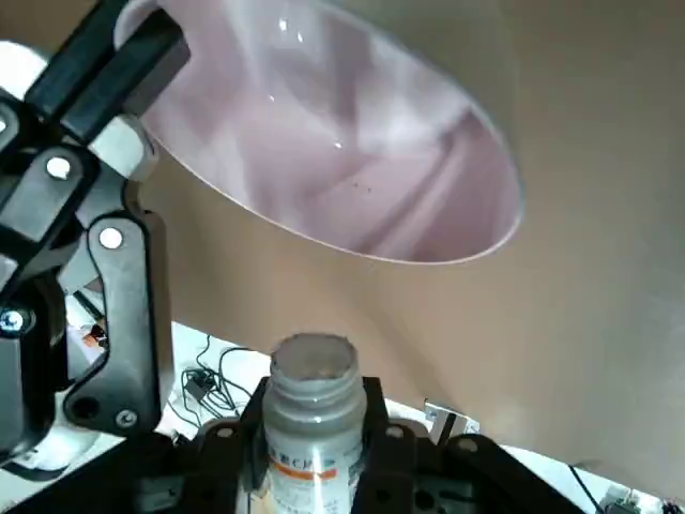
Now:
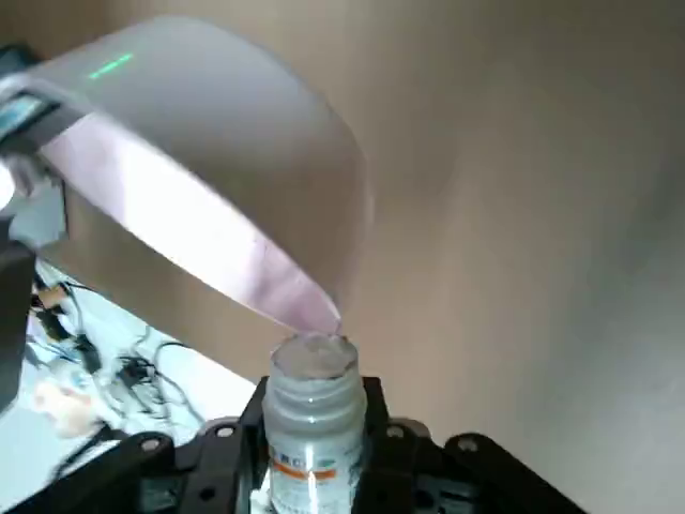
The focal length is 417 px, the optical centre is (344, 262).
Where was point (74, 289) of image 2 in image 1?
hidden
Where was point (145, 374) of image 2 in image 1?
[213, 383]
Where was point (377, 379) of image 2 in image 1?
on the gripper
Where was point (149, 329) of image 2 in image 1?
[210, 339]
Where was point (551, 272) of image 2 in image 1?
[628, 206]
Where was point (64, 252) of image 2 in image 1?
hidden
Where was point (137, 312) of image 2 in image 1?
[193, 323]
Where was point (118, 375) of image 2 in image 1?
[184, 388]
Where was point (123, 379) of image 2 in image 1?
[191, 391]
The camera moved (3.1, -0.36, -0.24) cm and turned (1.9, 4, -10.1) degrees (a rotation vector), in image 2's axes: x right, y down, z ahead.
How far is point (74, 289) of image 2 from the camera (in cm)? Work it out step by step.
In image 1: hidden, so can't triangulate
Depth by eye ≈ 92.1 cm
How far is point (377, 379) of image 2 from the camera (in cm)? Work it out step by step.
In image 1: it moves with the camera, so can't triangulate
Depth by eye ≈ 14.6 cm
